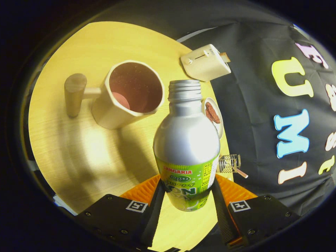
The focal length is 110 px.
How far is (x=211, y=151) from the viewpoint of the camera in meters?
0.082

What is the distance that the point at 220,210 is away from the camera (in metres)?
0.062

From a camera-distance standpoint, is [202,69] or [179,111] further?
[202,69]

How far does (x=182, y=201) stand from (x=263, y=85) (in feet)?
2.477

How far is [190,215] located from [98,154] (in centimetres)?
32.6

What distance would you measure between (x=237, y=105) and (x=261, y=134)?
26.5 cm

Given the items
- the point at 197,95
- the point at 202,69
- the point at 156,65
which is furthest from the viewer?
the point at 202,69

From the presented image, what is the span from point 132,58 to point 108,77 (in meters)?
0.234

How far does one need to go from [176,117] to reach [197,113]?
0.054ft

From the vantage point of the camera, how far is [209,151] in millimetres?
81

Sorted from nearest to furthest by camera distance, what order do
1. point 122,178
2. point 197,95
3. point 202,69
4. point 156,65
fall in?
point 197,95, point 122,178, point 156,65, point 202,69

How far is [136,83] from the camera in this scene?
0.181 meters

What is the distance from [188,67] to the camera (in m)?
0.394

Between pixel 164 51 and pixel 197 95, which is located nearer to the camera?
pixel 197 95

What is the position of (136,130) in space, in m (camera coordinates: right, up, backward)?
(-0.067, -0.011, -0.236)

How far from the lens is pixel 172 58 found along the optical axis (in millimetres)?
398

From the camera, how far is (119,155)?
198 millimetres

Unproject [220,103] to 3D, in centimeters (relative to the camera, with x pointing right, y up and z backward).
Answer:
(32.9, 16.8, -66.7)

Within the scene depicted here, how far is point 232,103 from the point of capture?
0.616m

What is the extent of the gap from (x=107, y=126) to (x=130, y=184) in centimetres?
13.3

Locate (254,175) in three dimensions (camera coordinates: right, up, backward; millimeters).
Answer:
(586, -404, -563)

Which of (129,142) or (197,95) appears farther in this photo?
(129,142)

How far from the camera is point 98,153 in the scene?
17.6 centimetres
